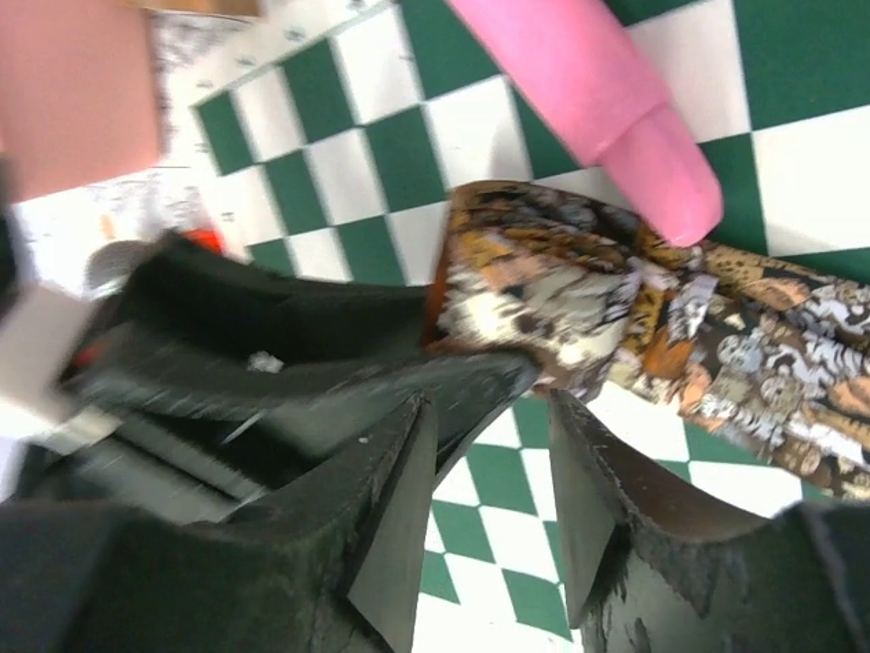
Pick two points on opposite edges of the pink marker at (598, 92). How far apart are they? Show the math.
True size ≈ 3.0 cm
Opposite edges: (553, 130), (642, 57)
Size in the image = √((642 − 553)² + (130 − 57)²) = 115 px
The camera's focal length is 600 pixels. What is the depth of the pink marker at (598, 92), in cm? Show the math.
Depth = focal length × true size / size in the image = 600 × 3.0 / 115 = 15.7 cm
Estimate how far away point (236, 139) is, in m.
0.293
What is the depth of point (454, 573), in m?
0.330
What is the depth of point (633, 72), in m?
0.156
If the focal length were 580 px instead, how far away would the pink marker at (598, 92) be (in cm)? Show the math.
Depth = focal length × true size / size in the image = 580 × 3.0 / 115 = 15.1 cm
